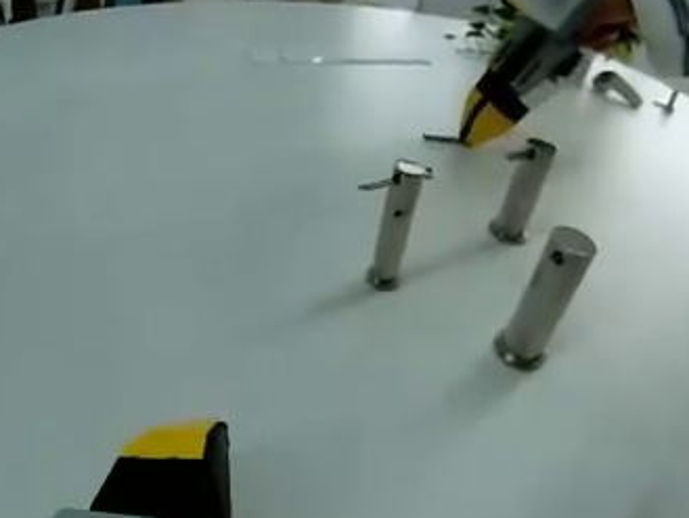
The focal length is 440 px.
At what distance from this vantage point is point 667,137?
617mm

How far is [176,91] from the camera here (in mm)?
391

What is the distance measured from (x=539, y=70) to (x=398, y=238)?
0.215 m

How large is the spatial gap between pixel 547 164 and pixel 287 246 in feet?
0.498

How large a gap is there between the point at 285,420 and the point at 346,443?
23 millimetres

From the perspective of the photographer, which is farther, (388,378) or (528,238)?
(528,238)

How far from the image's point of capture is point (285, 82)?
0.446 metres

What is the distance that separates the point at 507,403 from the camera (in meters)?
0.167

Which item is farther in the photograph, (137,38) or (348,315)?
(137,38)

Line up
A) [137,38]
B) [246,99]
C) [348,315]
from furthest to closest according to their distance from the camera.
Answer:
[137,38] → [246,99] → [348,315]

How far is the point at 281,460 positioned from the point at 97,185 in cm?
20.9

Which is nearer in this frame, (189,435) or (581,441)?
(189,435)

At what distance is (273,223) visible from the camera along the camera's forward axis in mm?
248

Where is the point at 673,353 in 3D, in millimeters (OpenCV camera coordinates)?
(179, 57, 195)

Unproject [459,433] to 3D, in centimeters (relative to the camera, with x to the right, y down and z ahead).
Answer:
(4.1, 6.6, 15.5)

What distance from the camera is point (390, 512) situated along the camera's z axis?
12.9 centimetres

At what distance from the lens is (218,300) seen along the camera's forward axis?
0.641 feet

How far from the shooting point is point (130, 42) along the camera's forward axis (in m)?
0.532

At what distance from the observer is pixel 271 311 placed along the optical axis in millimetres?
196

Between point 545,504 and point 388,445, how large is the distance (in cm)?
6.1

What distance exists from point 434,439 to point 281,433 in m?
0.056

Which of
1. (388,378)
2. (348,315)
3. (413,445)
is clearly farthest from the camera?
(348,315)

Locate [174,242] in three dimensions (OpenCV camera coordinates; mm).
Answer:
(-90, -8, 223)
